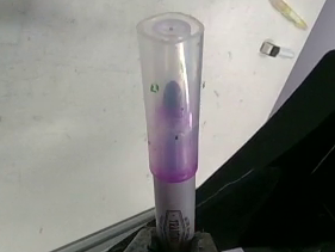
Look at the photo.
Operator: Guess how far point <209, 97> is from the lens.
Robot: Approx. 511 millimetres
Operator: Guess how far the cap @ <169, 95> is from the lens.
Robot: Approx. 103 millimetres
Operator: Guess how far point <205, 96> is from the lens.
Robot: Approx. 500 millimetres
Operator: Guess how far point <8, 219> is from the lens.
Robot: Approx. 330 millimetres
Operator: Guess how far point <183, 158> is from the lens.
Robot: Approx. 112 millimetres
